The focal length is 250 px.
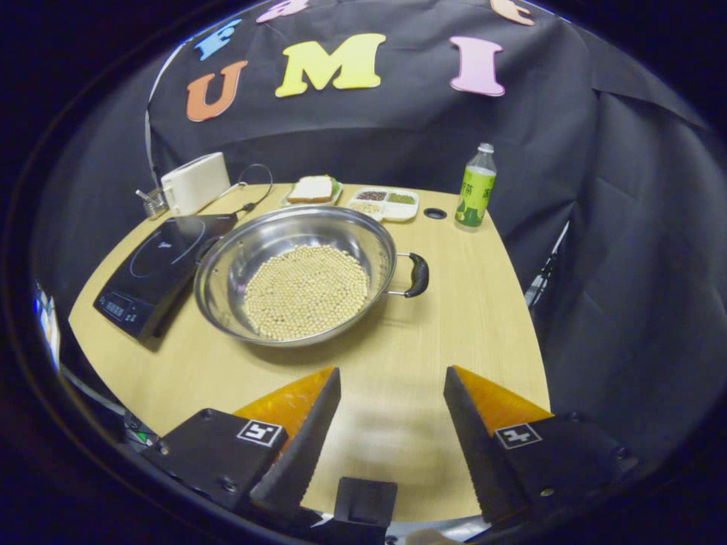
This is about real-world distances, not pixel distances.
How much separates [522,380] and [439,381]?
107mm

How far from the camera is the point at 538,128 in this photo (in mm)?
485

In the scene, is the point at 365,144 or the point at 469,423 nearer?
the point at 469,423

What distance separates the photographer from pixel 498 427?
6.8cm

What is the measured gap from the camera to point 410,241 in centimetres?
44.9

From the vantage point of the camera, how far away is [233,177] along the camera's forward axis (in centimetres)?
82.1

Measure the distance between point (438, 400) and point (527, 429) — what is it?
0.606ft

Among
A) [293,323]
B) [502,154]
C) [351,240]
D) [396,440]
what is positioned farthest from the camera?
[502,154]

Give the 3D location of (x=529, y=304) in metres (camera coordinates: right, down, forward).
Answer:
(0.821, 0.180, 1.002)

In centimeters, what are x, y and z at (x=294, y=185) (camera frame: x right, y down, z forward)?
(-19.2, -26.4, 60.6)

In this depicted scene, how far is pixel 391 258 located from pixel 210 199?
2.255ft

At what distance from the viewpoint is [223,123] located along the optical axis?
647mm

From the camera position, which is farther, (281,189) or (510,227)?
(510,227)

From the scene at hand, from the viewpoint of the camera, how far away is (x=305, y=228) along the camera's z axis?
1.354ft

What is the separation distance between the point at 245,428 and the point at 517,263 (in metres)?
1.053

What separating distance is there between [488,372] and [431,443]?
11.7 centimetres

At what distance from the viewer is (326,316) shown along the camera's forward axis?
0.314 meters

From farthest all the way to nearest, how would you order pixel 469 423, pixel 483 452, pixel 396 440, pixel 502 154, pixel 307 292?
pixel 502 154 → pixel 307 292 → pixel 396 440 → pixel 469 423 → pixel 483 452

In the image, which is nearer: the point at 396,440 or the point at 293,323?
the point at 396,440

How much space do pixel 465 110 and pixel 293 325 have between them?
77.6cm

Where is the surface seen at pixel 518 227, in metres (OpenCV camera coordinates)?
(0.562, -0.195, 0.753)

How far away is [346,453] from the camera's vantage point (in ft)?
0.576

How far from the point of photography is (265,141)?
711 mm
